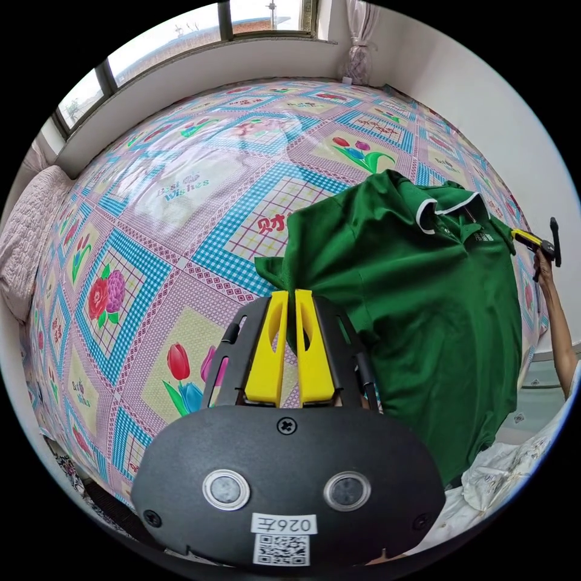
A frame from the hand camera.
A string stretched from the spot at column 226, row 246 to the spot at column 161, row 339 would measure 7.1 inches.
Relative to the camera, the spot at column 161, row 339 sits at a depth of 8.4 inches.
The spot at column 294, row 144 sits 12.6 inches from the camera.
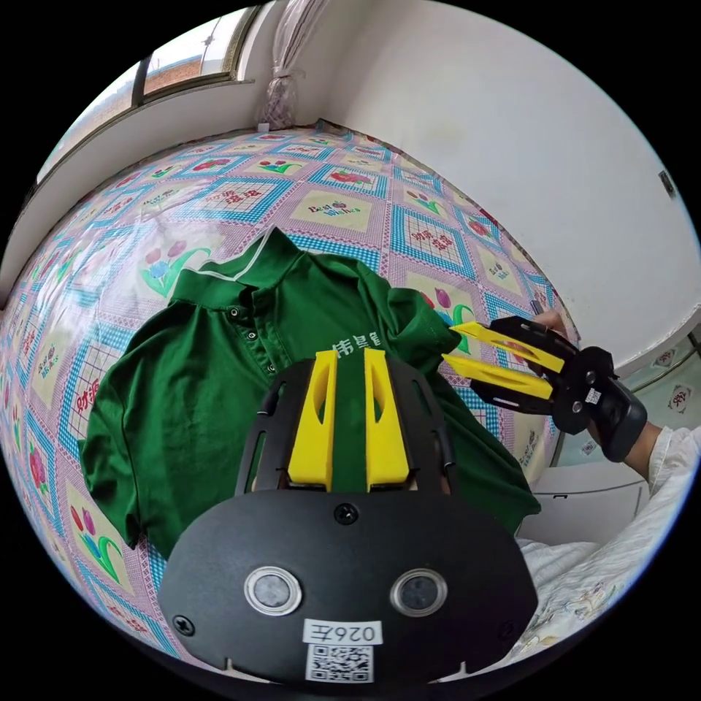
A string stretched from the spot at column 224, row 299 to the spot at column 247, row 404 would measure 6.7 inches.
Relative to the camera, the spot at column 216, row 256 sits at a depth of 12.9 inches.
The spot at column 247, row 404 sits 9.7 inches from the camera.
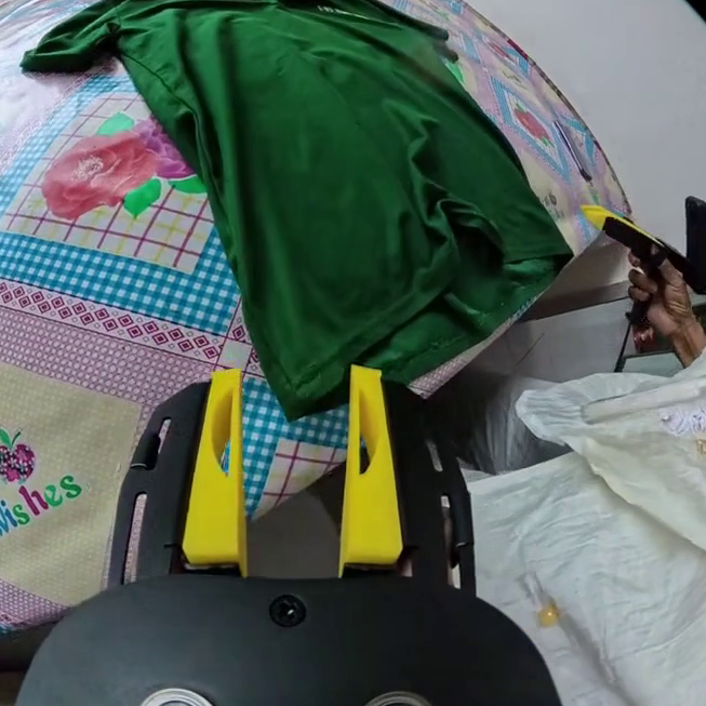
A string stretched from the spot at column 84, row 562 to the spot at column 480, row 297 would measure 18.7 inches.
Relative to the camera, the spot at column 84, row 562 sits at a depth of 5.2 inches.
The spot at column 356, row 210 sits 11.1 inches from the camera.
